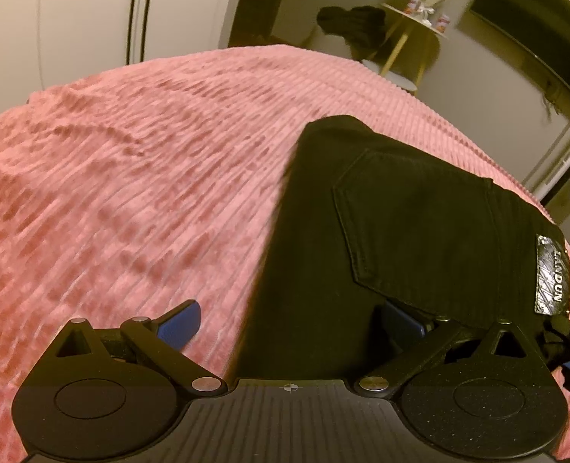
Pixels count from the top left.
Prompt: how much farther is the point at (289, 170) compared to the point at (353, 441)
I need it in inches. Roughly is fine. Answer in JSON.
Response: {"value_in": 9}

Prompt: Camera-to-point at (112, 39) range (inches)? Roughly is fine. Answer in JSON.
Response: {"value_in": 31}

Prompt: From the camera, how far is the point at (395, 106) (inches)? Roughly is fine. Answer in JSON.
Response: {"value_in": 18}

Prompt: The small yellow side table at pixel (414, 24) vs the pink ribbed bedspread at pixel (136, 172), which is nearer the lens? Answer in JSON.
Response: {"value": "pink ribbed bedspread"}

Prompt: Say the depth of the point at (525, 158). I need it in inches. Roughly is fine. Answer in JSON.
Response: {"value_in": 51}

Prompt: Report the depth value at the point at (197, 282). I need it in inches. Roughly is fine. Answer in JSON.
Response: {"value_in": 7}

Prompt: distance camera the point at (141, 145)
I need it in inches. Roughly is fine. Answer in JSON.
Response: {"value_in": 9}

